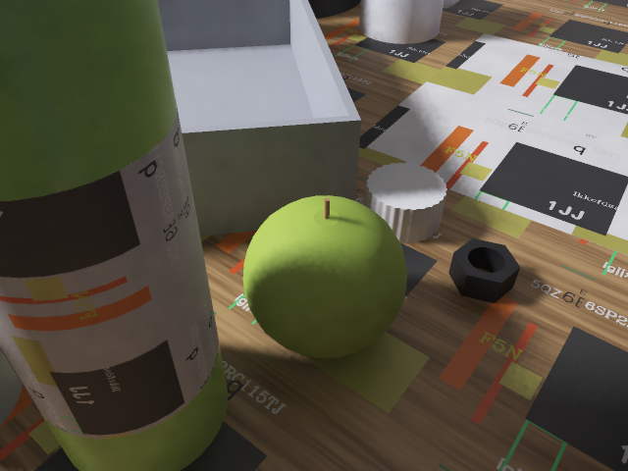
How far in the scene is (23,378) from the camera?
0.18 metres

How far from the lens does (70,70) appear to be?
0.11 metres

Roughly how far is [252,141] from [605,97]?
361 mm

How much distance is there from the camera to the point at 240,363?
0.887 ft

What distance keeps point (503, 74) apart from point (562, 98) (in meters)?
0.07

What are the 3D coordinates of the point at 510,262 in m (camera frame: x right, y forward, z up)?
(0.111, 0.302, -0.015)

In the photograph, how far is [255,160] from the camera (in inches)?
12.29

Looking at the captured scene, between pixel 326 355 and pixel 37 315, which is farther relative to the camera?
pixel 326 355

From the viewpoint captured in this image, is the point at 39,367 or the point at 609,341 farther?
the point at 609,341

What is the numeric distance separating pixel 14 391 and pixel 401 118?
13.59 inches

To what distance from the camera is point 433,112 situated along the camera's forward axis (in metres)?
0.47

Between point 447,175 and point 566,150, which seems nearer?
point 447,175

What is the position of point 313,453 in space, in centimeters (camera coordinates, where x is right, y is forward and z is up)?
(0.0, 23.5, -9.6)

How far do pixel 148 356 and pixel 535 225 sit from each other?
270 mm

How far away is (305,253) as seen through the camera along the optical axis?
9.06 inches

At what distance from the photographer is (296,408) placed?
252 millimetres

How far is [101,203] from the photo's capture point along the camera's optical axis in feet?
0.45

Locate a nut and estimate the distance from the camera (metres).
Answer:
[487,261], 0.317 metres
